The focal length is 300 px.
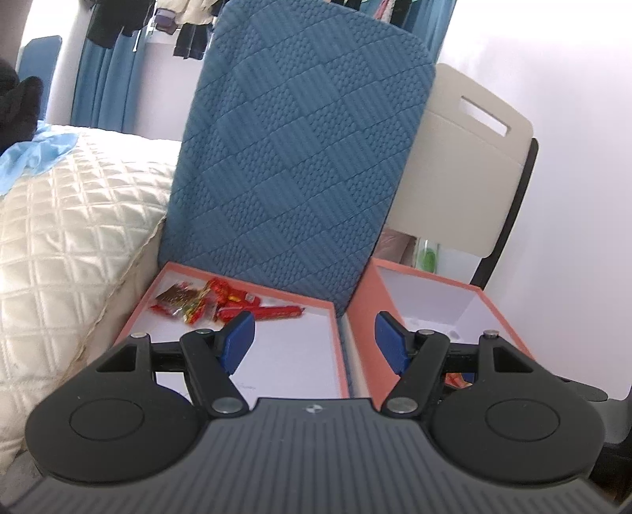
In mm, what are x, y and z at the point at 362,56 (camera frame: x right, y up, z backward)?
(71, 295, -392)

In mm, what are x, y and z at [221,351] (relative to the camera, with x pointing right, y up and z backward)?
(-33, -35, -97)

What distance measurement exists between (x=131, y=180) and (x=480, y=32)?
148.6 cm

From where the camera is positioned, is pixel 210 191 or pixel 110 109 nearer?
pixel 210 191

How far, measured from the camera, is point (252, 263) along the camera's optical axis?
521 mm

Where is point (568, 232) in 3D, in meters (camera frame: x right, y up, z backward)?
(0.640, 0.044, -0.567)

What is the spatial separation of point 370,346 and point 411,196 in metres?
0.28

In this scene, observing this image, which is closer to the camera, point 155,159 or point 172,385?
point 172,385

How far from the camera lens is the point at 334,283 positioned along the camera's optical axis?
54.1cm

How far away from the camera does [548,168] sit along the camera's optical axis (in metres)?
0.65

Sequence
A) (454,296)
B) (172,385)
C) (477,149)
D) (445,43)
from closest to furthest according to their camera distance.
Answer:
(172,385) < (477,149) < (454,296) < (445,43)

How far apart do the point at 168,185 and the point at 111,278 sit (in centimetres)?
25.6

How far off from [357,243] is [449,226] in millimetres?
215

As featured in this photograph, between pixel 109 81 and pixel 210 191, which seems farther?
pixel 109 81

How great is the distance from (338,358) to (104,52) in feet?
8.47

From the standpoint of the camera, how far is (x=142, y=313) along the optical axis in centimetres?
39.8

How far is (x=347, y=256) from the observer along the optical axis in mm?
522

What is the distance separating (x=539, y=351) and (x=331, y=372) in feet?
1.88

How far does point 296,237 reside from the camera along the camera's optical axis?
0.51 metres

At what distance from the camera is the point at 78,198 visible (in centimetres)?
35.5

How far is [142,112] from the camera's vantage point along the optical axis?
6.416ft

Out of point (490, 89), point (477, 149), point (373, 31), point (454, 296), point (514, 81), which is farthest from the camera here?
point (490, 89)

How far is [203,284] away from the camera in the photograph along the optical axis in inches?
19.93
